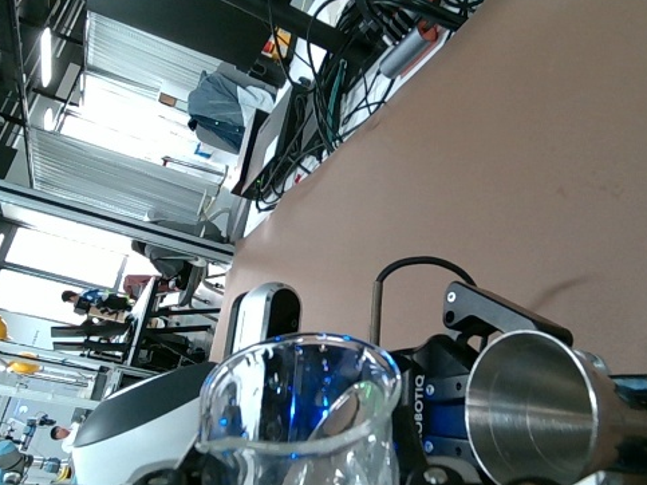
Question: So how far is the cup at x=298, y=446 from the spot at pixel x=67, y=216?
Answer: Estimated: 121.6 centimeters.

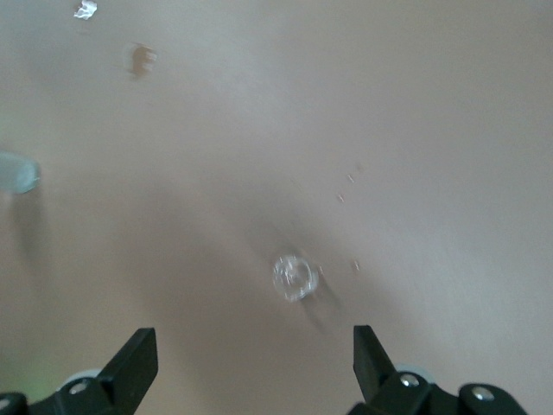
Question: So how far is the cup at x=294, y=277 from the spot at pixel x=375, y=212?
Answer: Estimated: 14.3 centimeters.

